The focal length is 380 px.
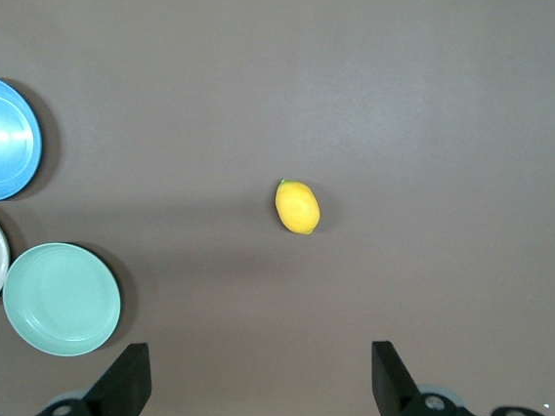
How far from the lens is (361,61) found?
0.562 metres

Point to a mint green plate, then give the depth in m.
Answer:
(61, 299), 0.654 m

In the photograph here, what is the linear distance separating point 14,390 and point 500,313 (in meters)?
0.867

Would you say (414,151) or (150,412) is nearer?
(414,151)

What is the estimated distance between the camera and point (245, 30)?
568mm

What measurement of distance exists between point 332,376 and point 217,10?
2.036 ft

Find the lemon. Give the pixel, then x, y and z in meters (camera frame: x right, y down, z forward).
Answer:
(298, 208), at (0.031, 0.001, 0.551)

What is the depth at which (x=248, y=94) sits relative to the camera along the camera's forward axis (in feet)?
1.912

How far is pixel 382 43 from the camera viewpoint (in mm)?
556

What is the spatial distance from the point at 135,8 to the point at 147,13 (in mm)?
19

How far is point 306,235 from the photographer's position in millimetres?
611

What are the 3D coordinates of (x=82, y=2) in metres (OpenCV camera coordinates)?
(-0.297, -0.314, 0.580)

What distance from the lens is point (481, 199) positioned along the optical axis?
0.580 metres

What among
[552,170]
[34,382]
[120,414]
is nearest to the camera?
[120,414]

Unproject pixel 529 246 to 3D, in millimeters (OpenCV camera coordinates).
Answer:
(399, 61, 585)

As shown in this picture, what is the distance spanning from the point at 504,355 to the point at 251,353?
42.6 centimetres

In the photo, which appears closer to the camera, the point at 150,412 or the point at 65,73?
the point at 65,73

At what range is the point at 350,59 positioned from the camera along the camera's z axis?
563mm

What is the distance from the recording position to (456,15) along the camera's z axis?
21.31 inches
